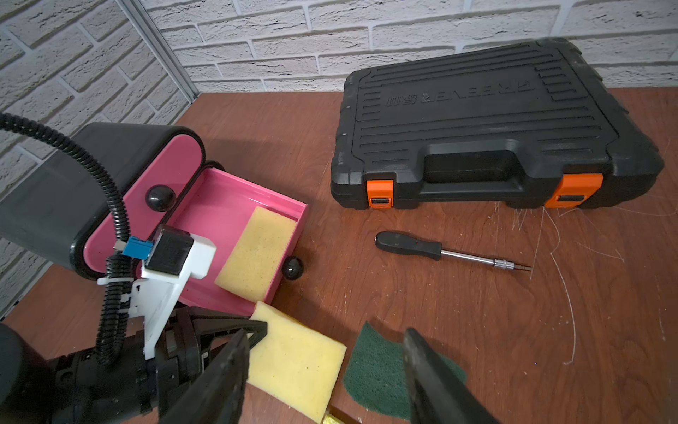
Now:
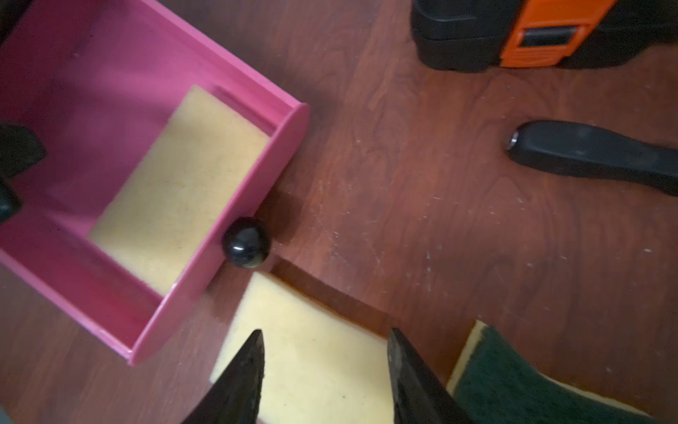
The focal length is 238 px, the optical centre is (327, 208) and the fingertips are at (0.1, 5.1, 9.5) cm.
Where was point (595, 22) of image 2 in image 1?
[392, 197]
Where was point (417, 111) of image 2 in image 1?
[340, 226]
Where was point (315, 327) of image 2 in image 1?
[291, 332]
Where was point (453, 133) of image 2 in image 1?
[356, 236]
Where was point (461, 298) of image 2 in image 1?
[360, 314]
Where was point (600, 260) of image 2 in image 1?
[413, 290]
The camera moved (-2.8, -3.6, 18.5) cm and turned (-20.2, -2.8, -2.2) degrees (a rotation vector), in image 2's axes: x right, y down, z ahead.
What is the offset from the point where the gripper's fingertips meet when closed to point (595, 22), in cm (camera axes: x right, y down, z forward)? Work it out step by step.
Match in image 1: (392, 197)
Lens distortion: small
With the camera's turn undone = (392, 197) rotated by (20.2, 2.8, 2.2) degrees = (413, 110)
Shift in x = 413 − 595 = -182 px
Pixels from centre = 413 − 327 = 86 px
Depth = (focal length × move right − pixels from centre × move ahead) ÷ shift = (238 × (-2.8) − 86 × 18.5) ÷ (-182) = (-666.4 − 1591) ÷ (-182) = -2257.4 ÷ (-182) = 12.4 cm
Right of the camera ≈ 14.1 cm
Down from the camera ≈ -9.0 cm
Offset = (right, down, depth) − fingertips = (14.1, -9.0, 12.4) − (0.1, 5.1, 9.5) = (14.0, -14.1, 2.9) cm
Between the fingers? no
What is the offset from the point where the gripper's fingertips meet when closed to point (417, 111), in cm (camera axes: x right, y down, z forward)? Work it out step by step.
Match in image 1: (340, 226)
Lens distortion: small
With the camera's turn undone = (340, 226) rotated by (20.2, 2.8, 2.2) degrees = (353, 141)
Shift in x = 353 − 417 = -64 px
Pixels from centre = 353 − 327 = 26 px
Depth = (focal length × move right − pixels from centre × move ahead) ÷ shift = (238 × (-2.8) − 26 × 18.5) ÷ (-64) = (-666.4 − 481) ÷ (-64) = -1147.4 ÷ (-64) = 17.9 cm
Right of the camera ≈ 6.9 cm
Down from the camera ≈ -6.9 cm
Offset = (right, down, depth) − fingertips = (6.9, -6.9, 17.9) − (0.1, 5.1, 9.5) = (6.8, -12.0, 8.4) cm
Between the fingers? no
